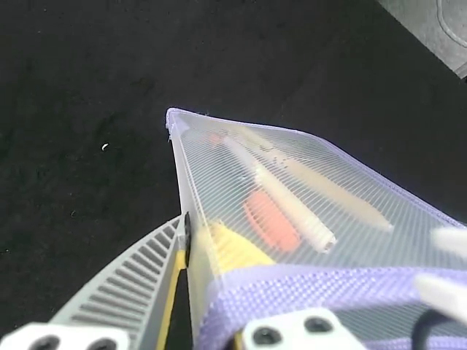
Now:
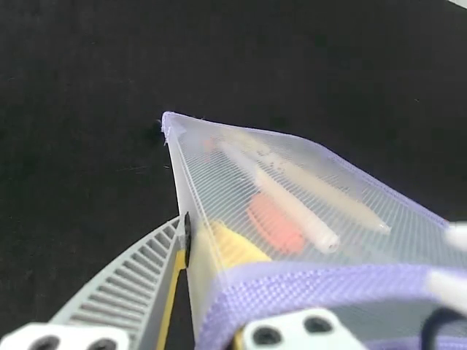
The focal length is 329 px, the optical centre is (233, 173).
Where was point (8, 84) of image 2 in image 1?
[220, 88]
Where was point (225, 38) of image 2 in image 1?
[422, 122]
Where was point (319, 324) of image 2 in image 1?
on the gripper
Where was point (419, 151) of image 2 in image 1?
out of view
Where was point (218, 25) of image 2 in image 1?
[420, 108]
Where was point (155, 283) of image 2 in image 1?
on the gripper
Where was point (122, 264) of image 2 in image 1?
on the gripper
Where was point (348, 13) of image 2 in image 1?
out of view
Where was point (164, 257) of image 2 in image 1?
on the gripper
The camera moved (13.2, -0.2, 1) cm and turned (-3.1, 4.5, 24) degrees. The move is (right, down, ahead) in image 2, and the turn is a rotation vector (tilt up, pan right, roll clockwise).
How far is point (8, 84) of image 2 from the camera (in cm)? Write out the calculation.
Same point in image 1: (220, 88)
Lens distortion: small
Corrected for the turn = (220, 88) rotated by (3.1, -4.5, -24) degrees = (156, 87)
Shift in x = 156 − 8 = 148 px
Pixels from centre = 156 − 233 = -77 px
Depth = (focal length × move right − pixels from centre × move ahead) ÷ shift = (329 × 13.2 − (-77) × 1) ÷ 148 = (4342.8 − (-77)) ÷ 148 = 4419.8 ÷ 148 = 29.9 cm
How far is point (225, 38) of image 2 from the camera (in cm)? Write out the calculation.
Same point in image 1: (422, 122)
Lens distortion: small
Corrected for the turn = (422, 122) rotated by (3.1, -4.5, -24) degrees = (353, 40)
Shift in x = 353 − 225 = 128 px
Pixels from centre = 353 − 233 = 120 px
Depth = (focal length × move right − pixels from centre × move ahead) ÷ shift = (329 × 13.2 − 120 × 1) ÷ 128 = (4342.8 − 120) ÷ 128 = 4222.8 ÷ 128 = 33.0 cm
